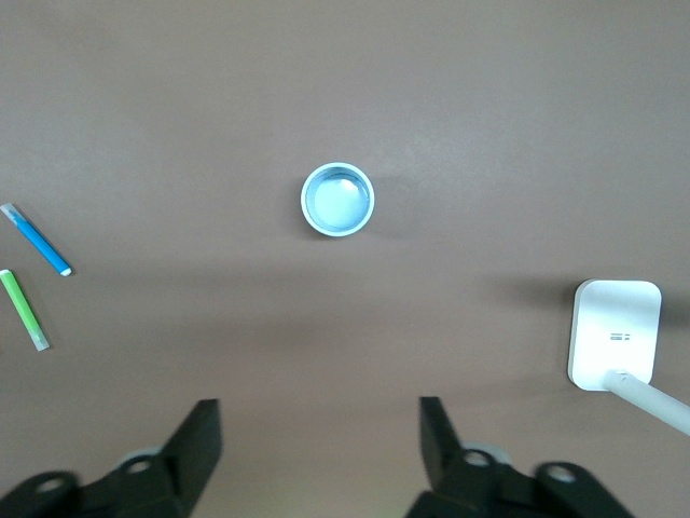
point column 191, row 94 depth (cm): 58.7
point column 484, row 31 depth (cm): 56.9
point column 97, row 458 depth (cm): 66.6
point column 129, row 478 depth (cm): 10.4
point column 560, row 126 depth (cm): 58.5
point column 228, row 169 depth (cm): 60.0
